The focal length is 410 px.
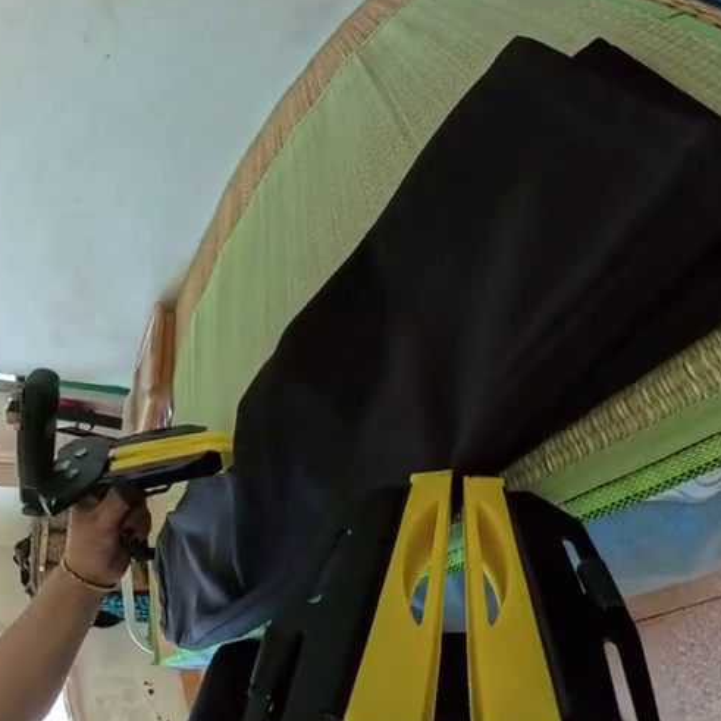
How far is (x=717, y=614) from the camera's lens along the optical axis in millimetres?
439

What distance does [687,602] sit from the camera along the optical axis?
0.49m

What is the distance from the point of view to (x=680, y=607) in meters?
0.50

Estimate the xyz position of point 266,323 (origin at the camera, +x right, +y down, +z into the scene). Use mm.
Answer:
(-137, -56, 615)

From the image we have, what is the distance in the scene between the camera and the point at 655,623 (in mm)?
528

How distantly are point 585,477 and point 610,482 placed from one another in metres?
0.01

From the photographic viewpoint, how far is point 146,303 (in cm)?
140.0

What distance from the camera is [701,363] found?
0.444 feet

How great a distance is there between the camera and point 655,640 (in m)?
0.51

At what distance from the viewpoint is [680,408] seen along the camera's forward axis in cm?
13.9

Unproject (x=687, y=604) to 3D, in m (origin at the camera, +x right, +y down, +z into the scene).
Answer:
(0.589, 0.410, 0.491)

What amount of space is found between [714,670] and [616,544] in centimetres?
69.1

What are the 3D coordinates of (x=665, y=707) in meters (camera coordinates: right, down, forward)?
(0.566, 0.627, 0.435)

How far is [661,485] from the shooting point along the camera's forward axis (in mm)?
140

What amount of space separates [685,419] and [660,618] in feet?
2.38
